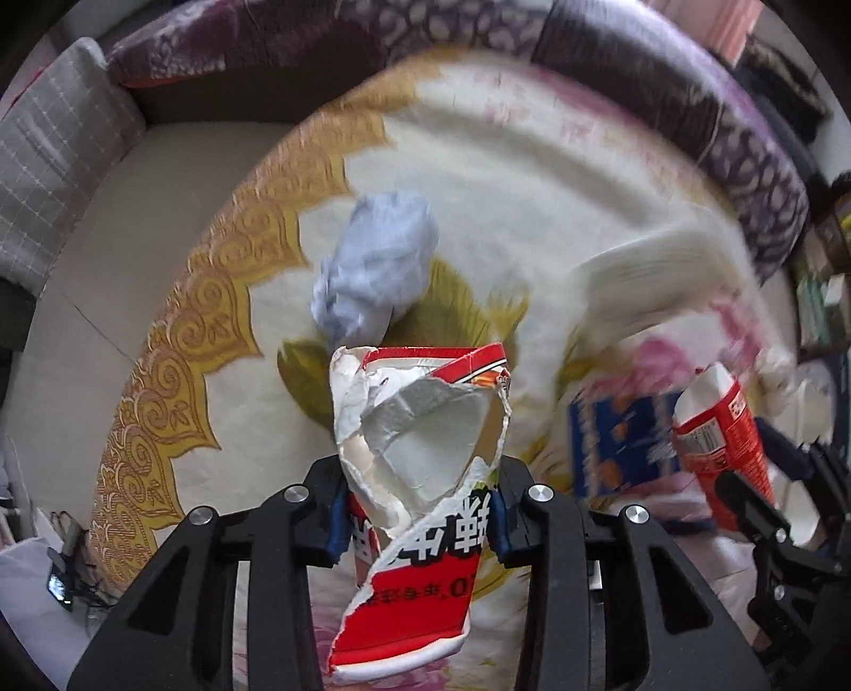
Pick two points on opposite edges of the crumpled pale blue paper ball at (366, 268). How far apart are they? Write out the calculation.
True size ≈ 4.6 cm
Edge pixels: (334, 250), (419, 298)
Size in pixels = √((419 − 334)² + (298 − 250)²) = 98 px
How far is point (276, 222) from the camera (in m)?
0.191
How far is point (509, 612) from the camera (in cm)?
13.6
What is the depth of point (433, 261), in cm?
18.7
